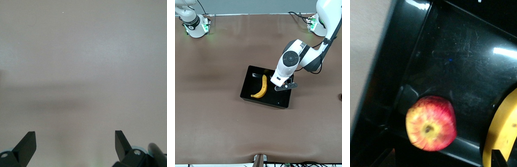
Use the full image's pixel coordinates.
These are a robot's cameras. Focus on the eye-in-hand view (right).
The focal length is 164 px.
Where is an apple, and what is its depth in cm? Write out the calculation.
Position in the image: (431, 123)
Opposite edges: (405, 125), (456, 122)
Span in the image = √((456 - 405)² + (125 - 122)²) = 51 px
Physical span ≈ 6.3 cm
Depth = focal length · physical span / span in the image = 164 · 6.3 / 51 = 20.3 cm
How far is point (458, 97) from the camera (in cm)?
26.0
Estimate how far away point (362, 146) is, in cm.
21.1
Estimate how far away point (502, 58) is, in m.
0.245
